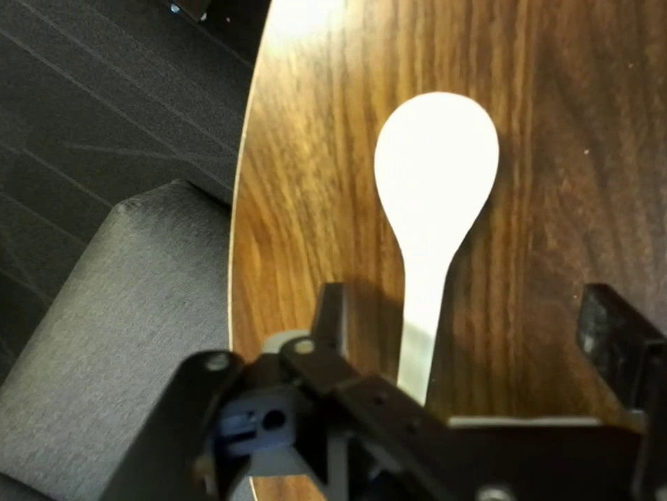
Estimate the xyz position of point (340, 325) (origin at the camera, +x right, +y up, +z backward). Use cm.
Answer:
(0.2, -2.0, -13.5)

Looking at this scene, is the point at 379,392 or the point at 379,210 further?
the point at 379,210

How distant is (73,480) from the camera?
104.8cm

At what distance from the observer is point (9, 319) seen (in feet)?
4.732

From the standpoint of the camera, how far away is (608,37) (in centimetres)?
14.8

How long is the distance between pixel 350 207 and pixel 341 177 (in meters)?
0.011

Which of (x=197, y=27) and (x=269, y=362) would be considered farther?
(x=197, y=27)

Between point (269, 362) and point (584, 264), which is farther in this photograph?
point (584, 264)

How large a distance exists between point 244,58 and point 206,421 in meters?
1.171

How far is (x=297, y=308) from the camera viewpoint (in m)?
0.186

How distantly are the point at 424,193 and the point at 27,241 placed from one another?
145.1 centimetres

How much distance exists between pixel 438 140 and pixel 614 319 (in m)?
0.071

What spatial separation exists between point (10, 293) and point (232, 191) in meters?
0.680

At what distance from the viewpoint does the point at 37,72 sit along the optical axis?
1211 millimetres

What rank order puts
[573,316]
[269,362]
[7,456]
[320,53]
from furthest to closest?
[7,456] → [573,316] → [320,53] → [269,362]

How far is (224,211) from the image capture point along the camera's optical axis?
1.144m

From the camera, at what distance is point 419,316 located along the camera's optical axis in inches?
6.81

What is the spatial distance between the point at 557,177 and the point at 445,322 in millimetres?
63

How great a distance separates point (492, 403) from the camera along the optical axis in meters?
0.194

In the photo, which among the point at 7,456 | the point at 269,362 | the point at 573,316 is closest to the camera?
the point at 269,362

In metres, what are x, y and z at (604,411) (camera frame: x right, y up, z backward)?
(0.105, -0.063, -0.192)

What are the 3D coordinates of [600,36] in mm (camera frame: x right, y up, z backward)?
(80, 64, -148)

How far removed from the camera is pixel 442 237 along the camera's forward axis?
0.163 metres
